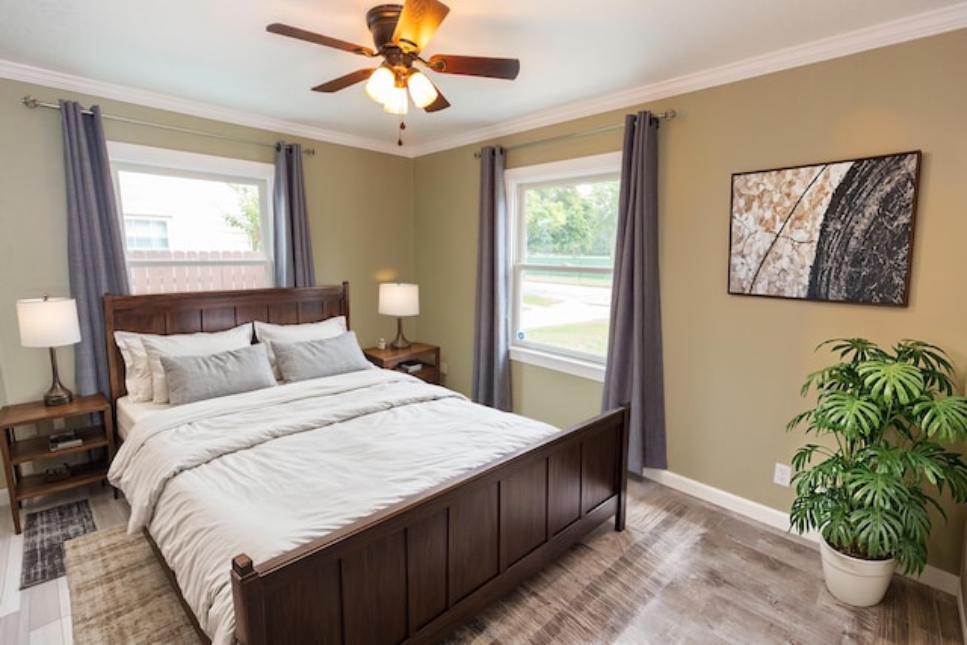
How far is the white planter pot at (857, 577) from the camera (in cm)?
209.4
